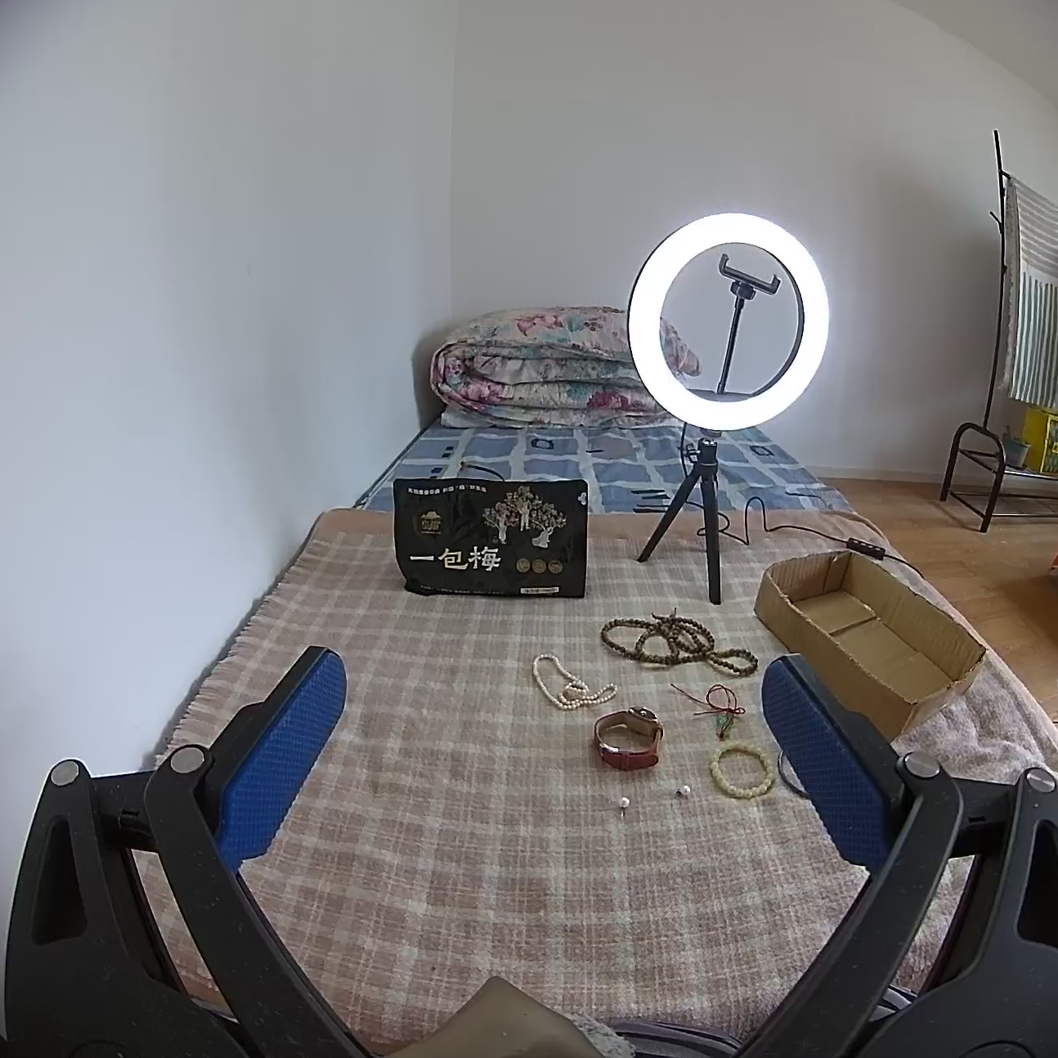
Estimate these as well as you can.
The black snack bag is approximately fourteen centimetres in width.
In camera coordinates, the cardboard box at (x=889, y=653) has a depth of forty-seven centimetres.
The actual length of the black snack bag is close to twenty-three centimetres.
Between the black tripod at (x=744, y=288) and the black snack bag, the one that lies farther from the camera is the black snack bag.
